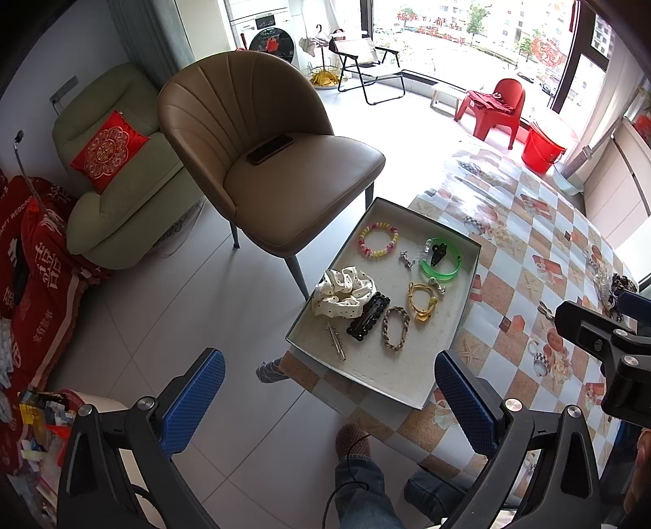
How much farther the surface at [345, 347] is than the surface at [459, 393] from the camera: 26.5 cm.
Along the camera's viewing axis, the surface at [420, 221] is 41.3 cm out.
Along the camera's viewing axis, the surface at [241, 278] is 105.6 cm out.
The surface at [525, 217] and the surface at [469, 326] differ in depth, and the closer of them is the surface at [469, 326].
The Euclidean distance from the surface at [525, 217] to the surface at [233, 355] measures 105.6 cm.
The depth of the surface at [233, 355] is 91.5 cm.
